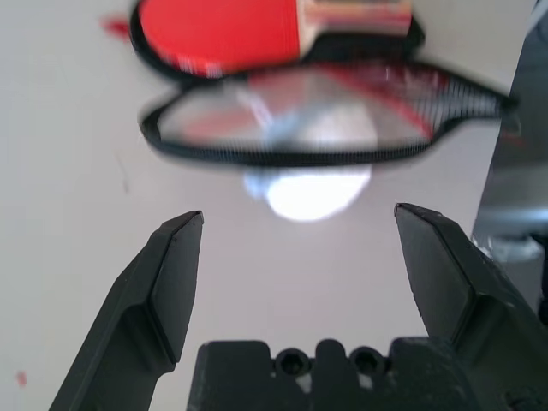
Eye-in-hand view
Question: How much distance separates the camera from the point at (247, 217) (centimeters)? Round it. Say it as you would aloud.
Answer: Twenty-six centimetres

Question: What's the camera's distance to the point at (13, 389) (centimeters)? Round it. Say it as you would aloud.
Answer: Nineteen centimetres

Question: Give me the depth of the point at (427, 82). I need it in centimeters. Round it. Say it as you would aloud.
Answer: Thirty-two centimetres

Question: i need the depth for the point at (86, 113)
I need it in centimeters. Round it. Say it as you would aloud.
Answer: Twenty-eight centimetres

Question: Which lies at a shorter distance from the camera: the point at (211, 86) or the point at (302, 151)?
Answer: The point at (302, 151)

